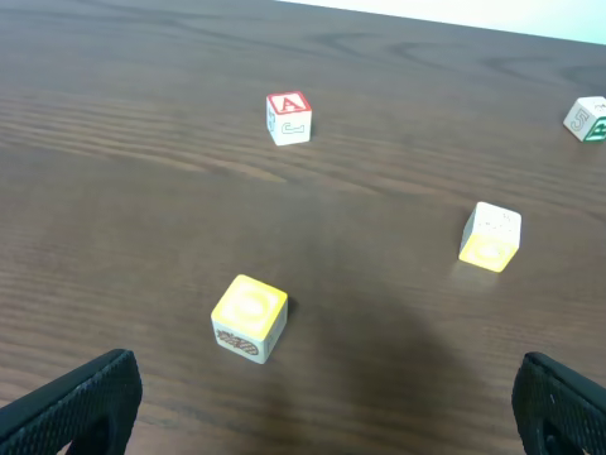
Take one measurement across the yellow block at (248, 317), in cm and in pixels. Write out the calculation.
Real size ≈ 4.1 cm
Edges: (232, 351), (266, 283)
Size in the image = √((266 - 232)² + (351 - 283)²) = 76 px
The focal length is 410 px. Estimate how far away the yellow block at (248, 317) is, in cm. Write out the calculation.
Distance = focal length × real size / size in the image = 410 × 4.1 / 76 = 22.1 cm
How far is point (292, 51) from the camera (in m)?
0.454
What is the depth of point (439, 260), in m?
0.278
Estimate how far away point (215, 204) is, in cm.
29.4
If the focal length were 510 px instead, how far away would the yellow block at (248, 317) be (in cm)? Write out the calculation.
Distance = focal length × real size / size in the image = 510 × 4.1 / 76 = 27.5 cm
